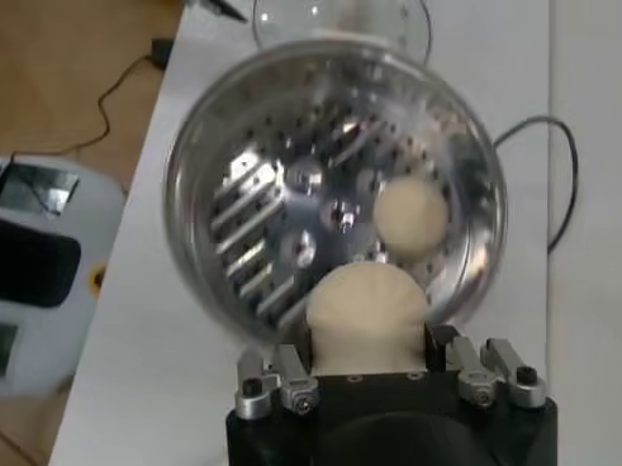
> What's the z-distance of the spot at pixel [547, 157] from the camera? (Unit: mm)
617 mm.
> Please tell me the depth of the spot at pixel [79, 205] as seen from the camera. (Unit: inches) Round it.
43 in.
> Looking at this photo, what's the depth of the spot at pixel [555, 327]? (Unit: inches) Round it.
22 in.
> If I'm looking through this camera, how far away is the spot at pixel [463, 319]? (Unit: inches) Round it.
13 in.
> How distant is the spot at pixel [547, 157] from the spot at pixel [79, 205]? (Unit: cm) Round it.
105 cm.
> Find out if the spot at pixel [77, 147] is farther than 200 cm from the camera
No.
